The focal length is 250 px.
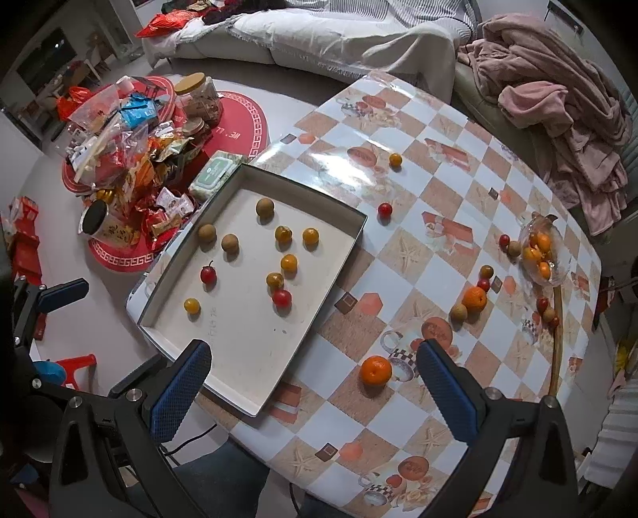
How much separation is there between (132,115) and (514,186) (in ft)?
3.453

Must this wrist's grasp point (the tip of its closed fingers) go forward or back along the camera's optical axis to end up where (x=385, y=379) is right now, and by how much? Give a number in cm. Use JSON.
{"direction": "forward", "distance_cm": 12.6}

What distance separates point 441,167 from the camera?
362mm

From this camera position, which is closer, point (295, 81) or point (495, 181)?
point (495, 181)

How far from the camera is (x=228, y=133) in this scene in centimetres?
65.3

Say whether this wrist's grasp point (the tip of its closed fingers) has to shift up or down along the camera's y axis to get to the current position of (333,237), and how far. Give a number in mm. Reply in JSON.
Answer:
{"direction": "up", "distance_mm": 83}

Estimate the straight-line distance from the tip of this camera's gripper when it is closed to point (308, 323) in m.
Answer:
0.176

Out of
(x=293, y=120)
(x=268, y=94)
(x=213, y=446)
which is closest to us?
(x=213, y=446)

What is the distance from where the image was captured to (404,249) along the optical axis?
32.7 cm

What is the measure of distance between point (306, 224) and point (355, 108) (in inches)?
11.15

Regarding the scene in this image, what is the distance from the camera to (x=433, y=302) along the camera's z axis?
0.306 meters

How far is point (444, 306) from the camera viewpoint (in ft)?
0.994

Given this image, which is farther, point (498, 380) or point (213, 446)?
point (213, 446)

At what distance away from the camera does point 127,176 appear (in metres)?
0.512

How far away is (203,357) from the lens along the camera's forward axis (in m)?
0.099

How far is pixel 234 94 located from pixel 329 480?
110.9 cm

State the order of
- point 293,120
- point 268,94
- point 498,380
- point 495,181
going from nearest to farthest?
1. point 498,380
2. point 495,181
3. point 293,120
4. point 268,94

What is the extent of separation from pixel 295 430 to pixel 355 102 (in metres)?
0.580

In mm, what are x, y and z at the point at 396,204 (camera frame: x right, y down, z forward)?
(125, -102, 346)

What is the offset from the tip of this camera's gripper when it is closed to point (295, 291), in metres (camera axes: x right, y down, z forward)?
(-0.024, -0.012, 0.184)

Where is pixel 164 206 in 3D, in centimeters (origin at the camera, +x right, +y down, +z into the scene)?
(-37.7, -16.7, 52.5)

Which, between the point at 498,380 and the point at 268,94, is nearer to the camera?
the point at 498,380

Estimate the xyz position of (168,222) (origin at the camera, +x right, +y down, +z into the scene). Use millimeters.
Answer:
(-352, -119, 514)

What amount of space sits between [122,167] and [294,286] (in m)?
0.641

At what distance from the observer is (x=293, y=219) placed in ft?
1.121

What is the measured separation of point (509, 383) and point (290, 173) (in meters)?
0.490

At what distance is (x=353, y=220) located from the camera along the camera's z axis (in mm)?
329
